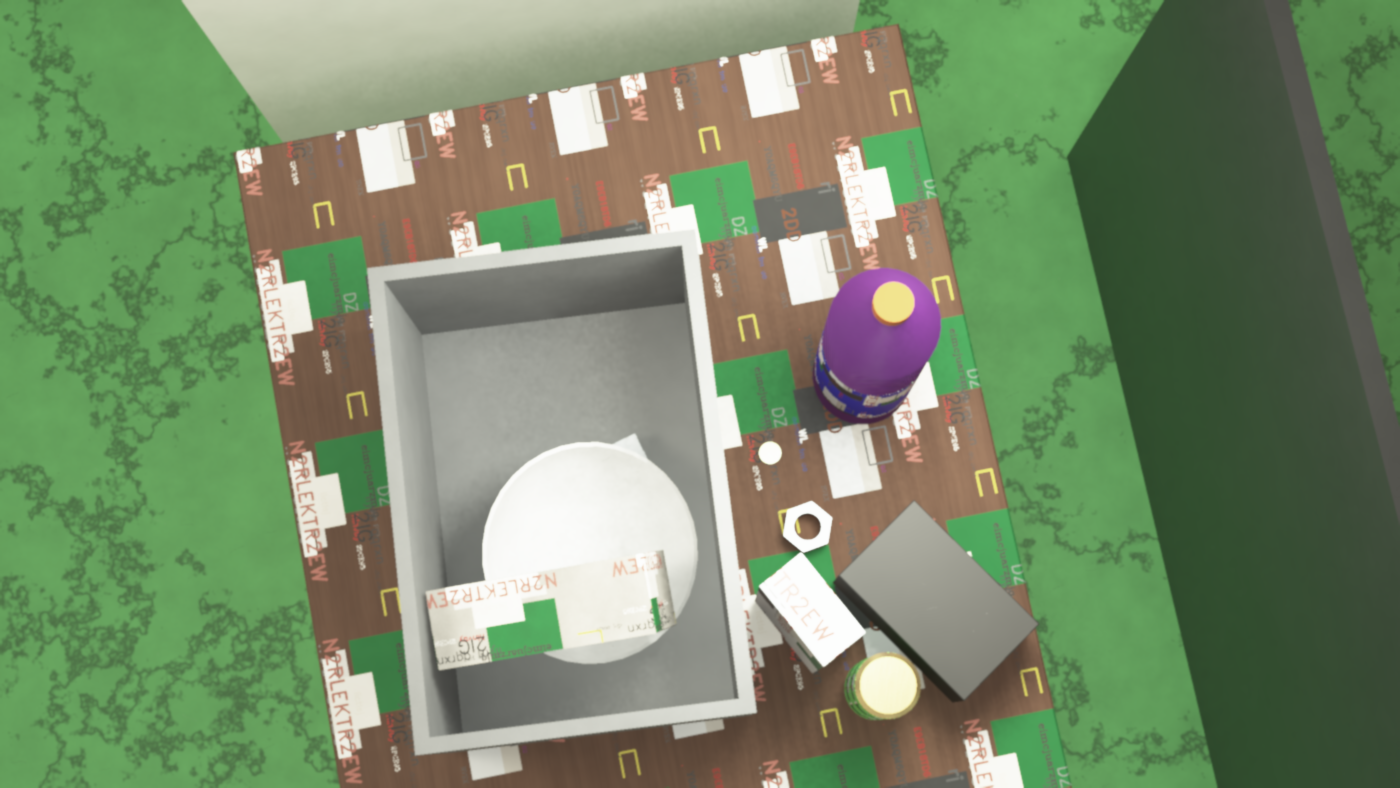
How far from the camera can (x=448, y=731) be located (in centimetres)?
165.6

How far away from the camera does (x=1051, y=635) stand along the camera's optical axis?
7.943 ft

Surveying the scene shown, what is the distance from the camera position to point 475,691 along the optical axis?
1.758 meters

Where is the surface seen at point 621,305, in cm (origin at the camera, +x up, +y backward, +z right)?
(7.8, -179.2, -6.9)

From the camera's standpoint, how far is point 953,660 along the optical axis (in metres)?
1.680

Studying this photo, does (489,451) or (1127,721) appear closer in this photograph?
(489,451)

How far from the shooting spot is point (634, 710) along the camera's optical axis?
5.756 feet

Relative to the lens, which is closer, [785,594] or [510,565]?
[785,594]

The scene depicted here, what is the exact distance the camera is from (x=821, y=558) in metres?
1.779

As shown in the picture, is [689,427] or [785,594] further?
[689,427]

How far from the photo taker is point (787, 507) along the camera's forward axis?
178.6 centimetres

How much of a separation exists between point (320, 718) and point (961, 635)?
1.001m

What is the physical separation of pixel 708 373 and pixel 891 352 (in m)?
0.145

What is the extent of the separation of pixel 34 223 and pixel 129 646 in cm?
53.8

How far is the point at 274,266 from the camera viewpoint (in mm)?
1824

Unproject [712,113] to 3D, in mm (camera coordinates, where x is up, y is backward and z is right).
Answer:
(255, -1846, 11)

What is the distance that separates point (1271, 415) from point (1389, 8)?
34.74 inches

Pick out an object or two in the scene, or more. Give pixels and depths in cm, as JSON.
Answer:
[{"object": "box", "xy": [807, 613], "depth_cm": 159.6}, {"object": "coin", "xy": [770, 453], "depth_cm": 179.2}]
